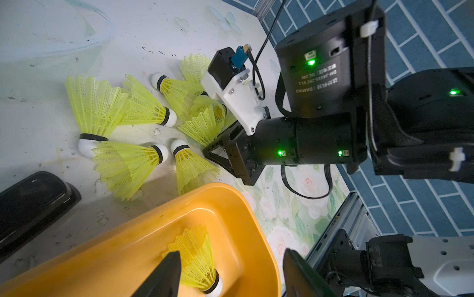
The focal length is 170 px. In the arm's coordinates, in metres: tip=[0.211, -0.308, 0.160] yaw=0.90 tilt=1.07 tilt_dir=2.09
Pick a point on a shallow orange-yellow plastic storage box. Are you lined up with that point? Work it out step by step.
Shallow orange-yellow plastic storage box: pixel (210, 192)
Going straight down, the gripper lands at: (163, 253)
Error right in the picture ~ 0.034 m
Error up in the picture ~ 0.064 m
Picture right, in the arm's axes = (cos(yaw), sin(yaw)) = (cos(0.90), sin(0.90)) = (0.622, 0.783)
Picture up, in the arm's axes = (-sin(yaw), cos(yaw)) = (-0.783, 0.622)
Move = error right * picture right + error up * picture up = 0.034 * (0.622, 0.783) + 0.064 * (-0.783, 0.622) = (-0.029, 0.066) m
New position = tip + move = (0.211, -0.308) + (-0.029, 0.066) = (0.182, -0.242) m
Length of the move = sqrt((-0.029)**2 + 0.066**2) = 0.072 m
Lined up (within 0.02 m)? 0.072 >= 0.02, so no
